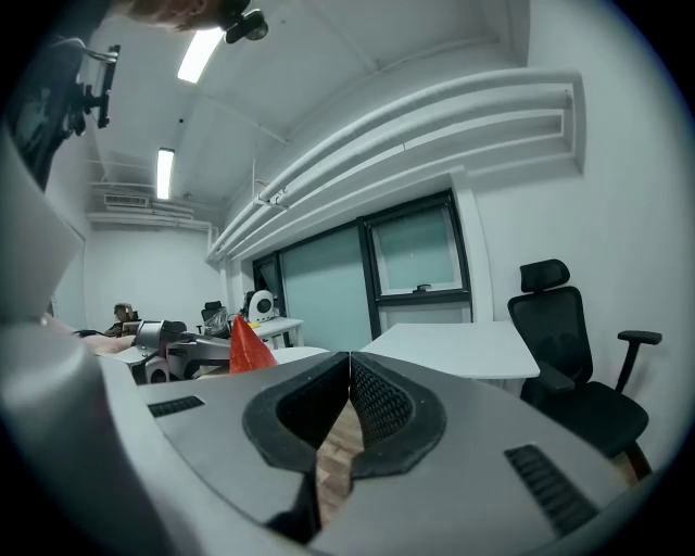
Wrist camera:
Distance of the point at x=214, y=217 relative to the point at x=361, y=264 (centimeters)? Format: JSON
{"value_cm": 365.7}
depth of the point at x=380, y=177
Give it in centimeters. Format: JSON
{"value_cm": 125.1}
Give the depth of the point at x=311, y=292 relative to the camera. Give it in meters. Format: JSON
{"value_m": 2.245}
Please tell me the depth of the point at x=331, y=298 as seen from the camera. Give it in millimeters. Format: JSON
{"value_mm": 2031}
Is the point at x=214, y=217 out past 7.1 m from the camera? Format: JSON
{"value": false}
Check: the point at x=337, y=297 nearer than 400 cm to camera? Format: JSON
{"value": true}
